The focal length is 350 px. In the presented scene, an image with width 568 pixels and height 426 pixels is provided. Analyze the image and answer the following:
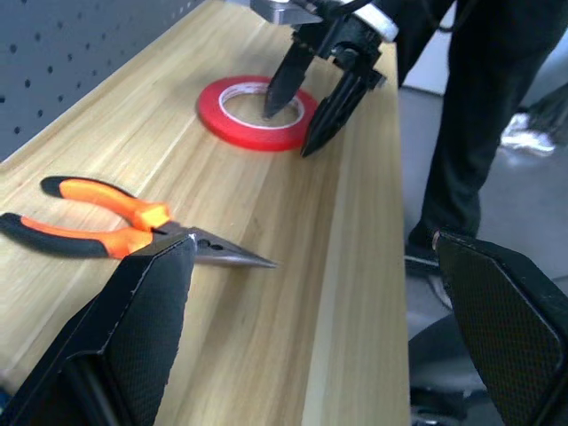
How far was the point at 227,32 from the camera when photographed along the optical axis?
1.414ft

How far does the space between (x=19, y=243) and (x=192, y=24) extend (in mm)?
349

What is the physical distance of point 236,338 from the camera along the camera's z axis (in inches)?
7.15

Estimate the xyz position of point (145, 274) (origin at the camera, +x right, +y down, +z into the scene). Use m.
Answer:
(-0.028, 0.012, 0.070)

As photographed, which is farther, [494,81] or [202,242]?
[494,81]

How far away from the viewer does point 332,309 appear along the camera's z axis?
20.2 centimetres

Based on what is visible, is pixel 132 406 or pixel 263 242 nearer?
pixel 132 406

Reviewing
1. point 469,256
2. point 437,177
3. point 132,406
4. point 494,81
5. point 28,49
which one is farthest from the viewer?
point 437,177

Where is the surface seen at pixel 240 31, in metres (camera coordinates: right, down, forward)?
(-0.054, -0.235, 0.439)

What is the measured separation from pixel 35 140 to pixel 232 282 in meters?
0.185

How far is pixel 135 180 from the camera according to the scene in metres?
0.242

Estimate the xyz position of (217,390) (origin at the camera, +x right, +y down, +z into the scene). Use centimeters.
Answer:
(-3.1, 8.3, 16.4)

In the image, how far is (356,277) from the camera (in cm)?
22.0

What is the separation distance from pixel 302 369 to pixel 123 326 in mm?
135

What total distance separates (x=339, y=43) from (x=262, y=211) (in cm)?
13.1

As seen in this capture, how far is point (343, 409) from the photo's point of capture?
16.7 cm

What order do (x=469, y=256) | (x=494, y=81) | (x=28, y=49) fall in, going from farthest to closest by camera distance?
(x=494, y=81)
(x=28, y=49)
(x=469, y=256)

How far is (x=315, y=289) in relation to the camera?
208 millimetres

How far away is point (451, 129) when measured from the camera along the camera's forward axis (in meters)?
0.798

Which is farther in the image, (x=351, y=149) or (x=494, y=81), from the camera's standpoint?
(x=494, y=81)

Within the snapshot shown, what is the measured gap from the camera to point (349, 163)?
0.968ft

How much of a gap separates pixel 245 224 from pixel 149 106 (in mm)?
152

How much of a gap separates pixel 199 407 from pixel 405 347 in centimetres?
11.3
